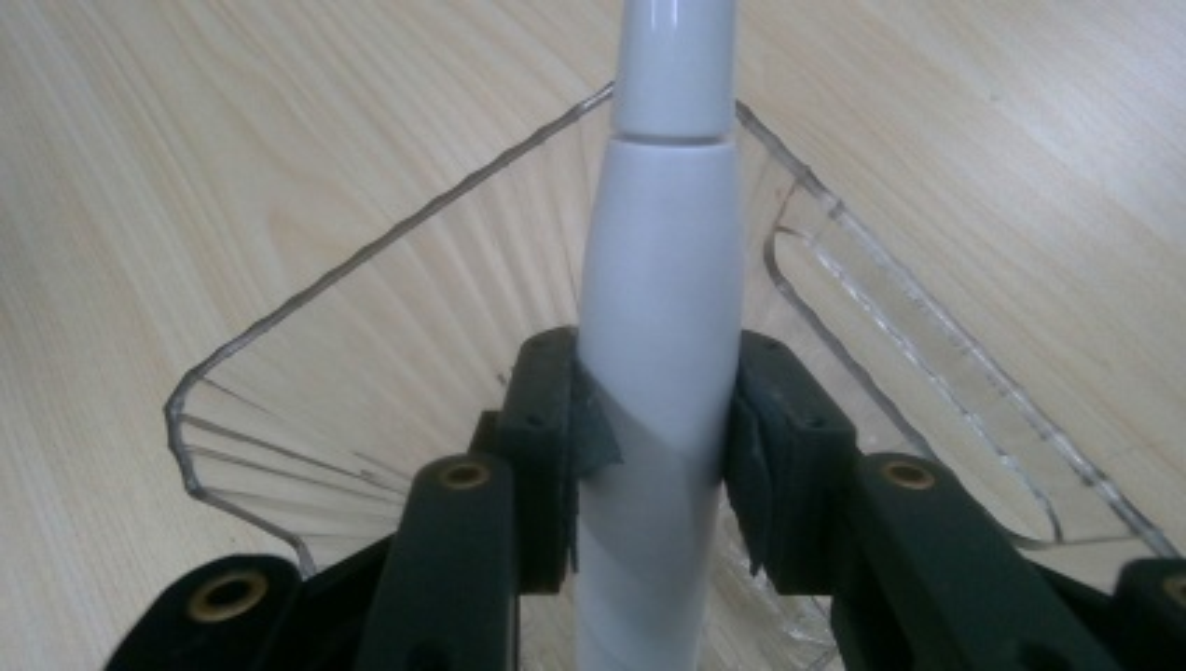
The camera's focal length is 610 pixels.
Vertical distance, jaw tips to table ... 7.6 cm
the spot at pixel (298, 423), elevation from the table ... 0.0 cm
